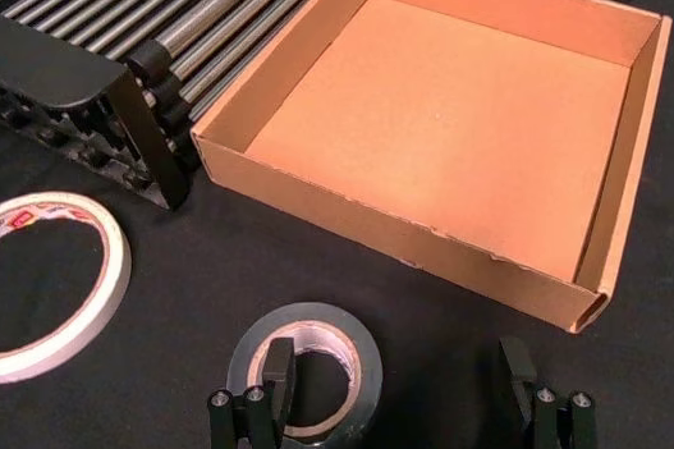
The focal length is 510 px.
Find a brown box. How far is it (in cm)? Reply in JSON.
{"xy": [445, 111], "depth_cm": 30.4}
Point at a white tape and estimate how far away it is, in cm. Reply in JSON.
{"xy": [22, 363], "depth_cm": 20.6}
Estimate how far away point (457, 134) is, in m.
0.294
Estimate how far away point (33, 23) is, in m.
0.343
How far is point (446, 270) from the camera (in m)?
0.232
